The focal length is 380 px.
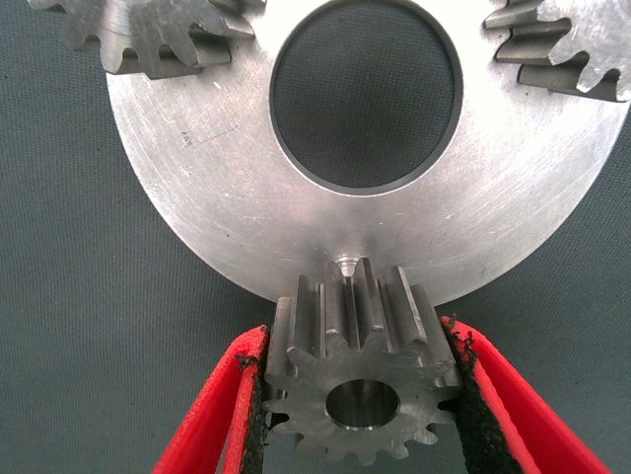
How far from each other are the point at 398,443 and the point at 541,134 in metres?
0.09

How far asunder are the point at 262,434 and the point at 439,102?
9.5cm

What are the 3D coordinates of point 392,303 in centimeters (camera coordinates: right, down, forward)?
(1.5, 1.6, 8.2)

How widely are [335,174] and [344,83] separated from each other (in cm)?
2.6

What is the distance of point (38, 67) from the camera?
0.11 metres

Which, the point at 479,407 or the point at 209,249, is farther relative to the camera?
the point at 209,249

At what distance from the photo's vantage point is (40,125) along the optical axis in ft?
0.37

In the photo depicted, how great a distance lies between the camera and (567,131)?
0.10m

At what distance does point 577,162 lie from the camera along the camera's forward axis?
107 millimetres

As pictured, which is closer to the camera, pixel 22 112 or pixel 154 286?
pixel 22 112

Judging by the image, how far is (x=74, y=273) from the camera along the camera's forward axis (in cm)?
13.6

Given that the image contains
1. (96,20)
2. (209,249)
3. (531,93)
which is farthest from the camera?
(209,249)

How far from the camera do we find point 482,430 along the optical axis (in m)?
0.07

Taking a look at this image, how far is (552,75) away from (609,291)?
95mm

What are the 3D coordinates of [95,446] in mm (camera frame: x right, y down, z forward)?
(-105, 99, 173)

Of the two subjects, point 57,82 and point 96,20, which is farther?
point 57,82

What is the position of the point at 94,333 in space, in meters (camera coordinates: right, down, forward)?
(-0.089, 0.040, 0.146)

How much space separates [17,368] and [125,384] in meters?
0.04

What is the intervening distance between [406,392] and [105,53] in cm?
8.9

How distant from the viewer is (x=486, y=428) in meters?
0.07

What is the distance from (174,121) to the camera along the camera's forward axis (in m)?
0.10

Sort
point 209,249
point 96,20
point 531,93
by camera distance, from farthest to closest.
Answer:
point 209,249
point 531,93
point 96,20

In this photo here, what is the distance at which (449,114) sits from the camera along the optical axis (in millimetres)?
108
